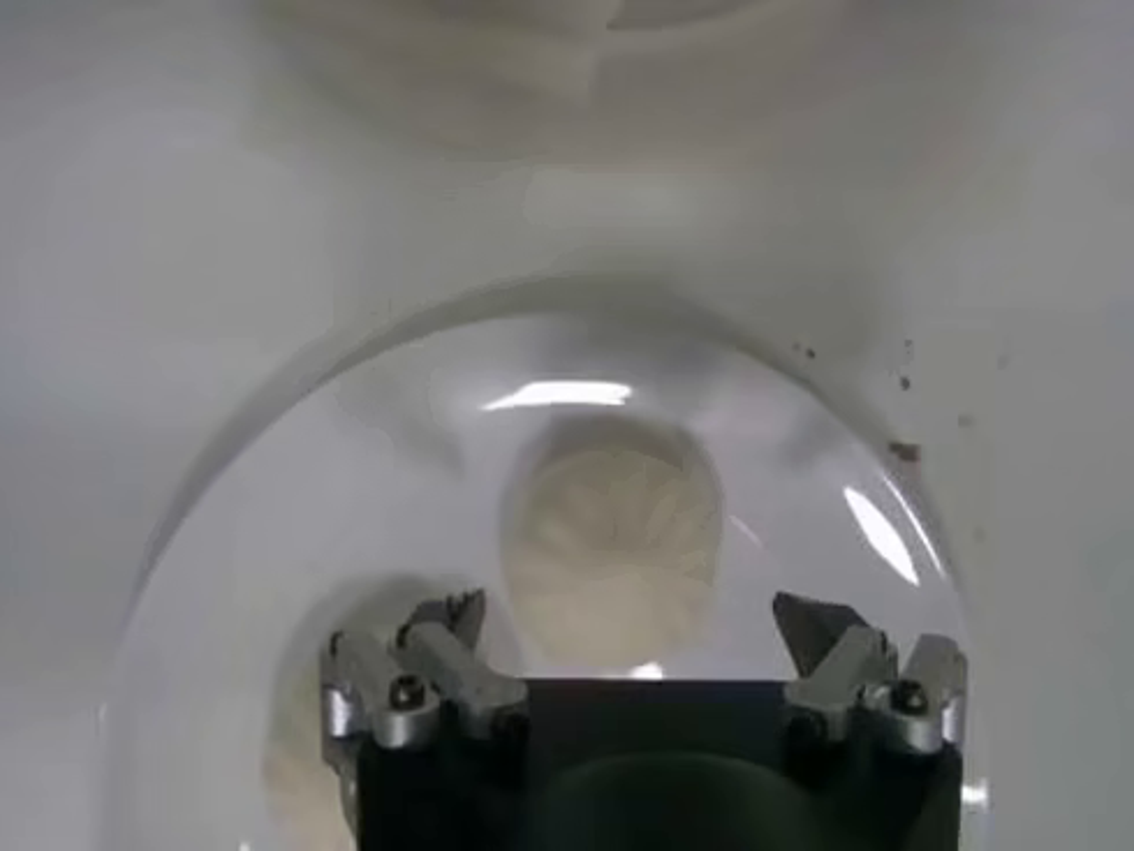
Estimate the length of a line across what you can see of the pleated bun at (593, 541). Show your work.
Physical span ~ 8.6 cm
Opposite edges: (502, 533), (718, 553)
Apparent span = sqrt((718 - 502)**2 + (553 - 533)**2) = 217 px
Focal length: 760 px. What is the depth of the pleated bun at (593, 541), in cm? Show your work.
Distance from the camera = focal length * physical span / apparent span = 760 * 8.6 / 217 = 30.1 cm
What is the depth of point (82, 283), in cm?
28.5
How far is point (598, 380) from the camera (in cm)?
29.9
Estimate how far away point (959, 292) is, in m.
0.33
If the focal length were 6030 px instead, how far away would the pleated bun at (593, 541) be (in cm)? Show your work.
Distance from the camera = focal length * physical span / apparent span = 6030 * 8.6 / 217 = 239.0 cm
